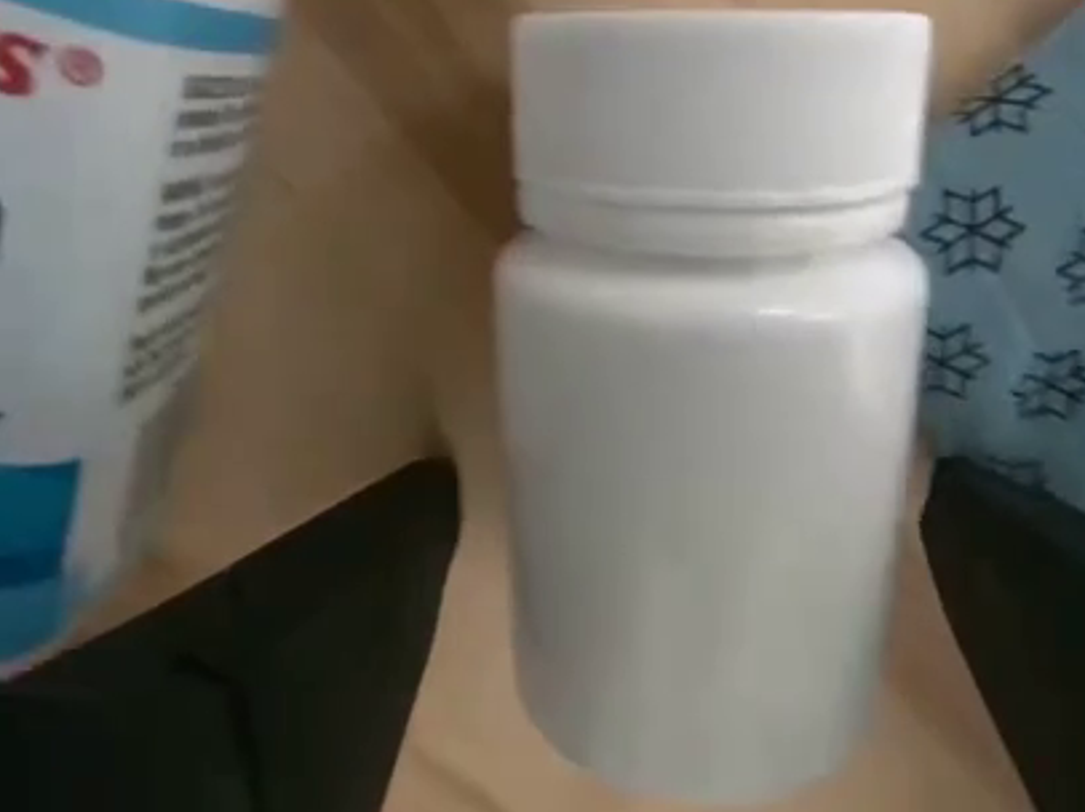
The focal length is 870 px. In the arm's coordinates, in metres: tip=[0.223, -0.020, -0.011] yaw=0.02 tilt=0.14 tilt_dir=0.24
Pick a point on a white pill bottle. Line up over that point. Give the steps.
White pill bottle: at (706, 388)
Where the gripper would land: (709, 509)
Error right in the picture ≈ -0.006 m
Error up in the picture ≈ 0.024 m
Picture right, in the arm's axes = (cos(yaw), sin(yaw)) = (cos(0.02), sin(0.02)) = (1.000, 0.020)
Picture up, in the arm's axes = (-sin(yaw), cos(yaw)) = (-0.020, 1.000)
Move = error right × picture right + error up × picture up = -0.006 × (1.000, 0.020) + 0.024 × (-0.020, 1.000) = (-0.006, 0.024) m
Goal = tip + move = (0.223, -0.020) + (-0.006, 0.024) = (0.217, 0.004) m
Length of the move = √((-0.006)² + 0.024²) = 0.025 m
Lined up before the move (within 0.02 m)? 0.025 ≥ 0.02, so no
